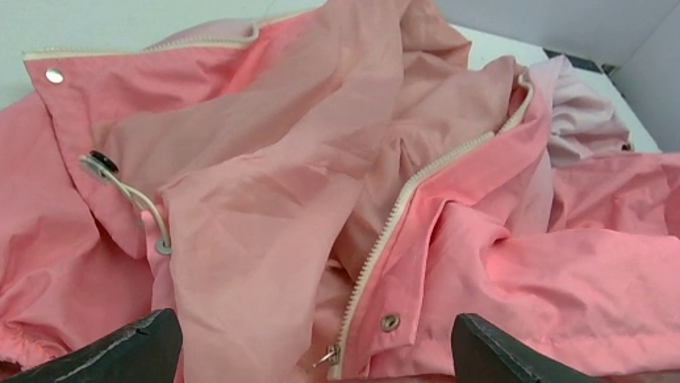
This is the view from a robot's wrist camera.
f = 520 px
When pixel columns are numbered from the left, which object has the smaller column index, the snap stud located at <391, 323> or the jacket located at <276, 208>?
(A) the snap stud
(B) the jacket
(B)

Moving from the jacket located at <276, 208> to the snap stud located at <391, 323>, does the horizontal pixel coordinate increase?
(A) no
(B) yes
(B)

